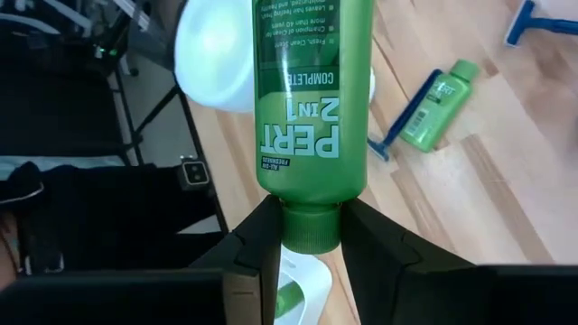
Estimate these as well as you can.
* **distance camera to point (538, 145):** 27.3cm
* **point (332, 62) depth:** 8.1cm
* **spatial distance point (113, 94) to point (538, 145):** 301.3cm
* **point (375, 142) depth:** 36.5cm
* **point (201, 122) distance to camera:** 57.2cm
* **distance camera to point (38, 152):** 193.1cm
